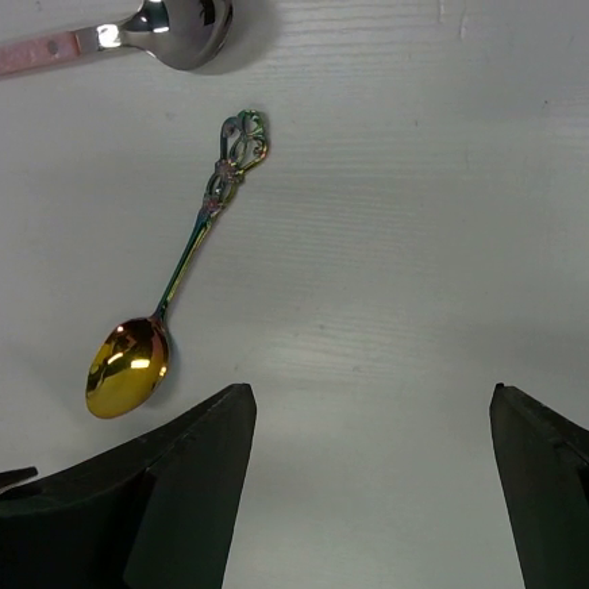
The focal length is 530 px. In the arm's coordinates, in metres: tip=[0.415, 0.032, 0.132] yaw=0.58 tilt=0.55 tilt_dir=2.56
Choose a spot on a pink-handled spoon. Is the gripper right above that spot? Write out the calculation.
Pink-handled spoon: pixel (183, 33)
Spot straight below the gripper: (435, 276)
Gap right in the image: about -0.107 m
Gap up in the image: about 0.111 m
Image right, in the arm's axes = (cos(yaw), sin(yaw)) = (cos(0.58), sin(0.58)) = (0.836, 0.548)
Image up, in the arm's axes = (-sin(yaw), cos(yaw)) = (-0.548, 0.836)
Move = gap right * image right + gap up * image up = -0.107 * (0.836, 0.548) + 0.111 * (-0.548, 0.836) = (-0.150, 0.034) m
Target = tip + move = (0.415, 0.032) + (-0.150, 0.034) = (0.265, 0.066) m
Length of the move = sqrt((-0.150)^2 + 0.034^2) = 0.154 m
Lined up (within 0.02 m)? 0.154 >= 0.02, so no
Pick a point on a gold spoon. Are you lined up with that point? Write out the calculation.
Gold spoon: pixel (133, 361)
Spot straight below the gripper: (435, 276)
Gap right in the image: about -0.171 m
Gap up in the image: about -0.055 m
Image right, in the arm's axes = (cos(yaw), sin(yaw)) = (cos(0.58), sin(0.58)) = (0.836, 0.548)
Image up, in the arm's axes = (-sin(yaw), cos(yaw)) = (-0.548, 0.836)
Move = gap right * image right + gap up * image up = -0.171 * (0.836, 0.548) + (-0.055) * (-0.548, 0.836) = (-0.113, -0.140) m
Target = tip + move = (0.415, 0.032) + (-0.113, -0.140) = (0.302, -0.108) m
Length of the move = sqrt((-0.113)^2 + (-0.140)^2) = 0.180 m
Lined up (within 0.02 m)? 0.180 >= 0.02, so no
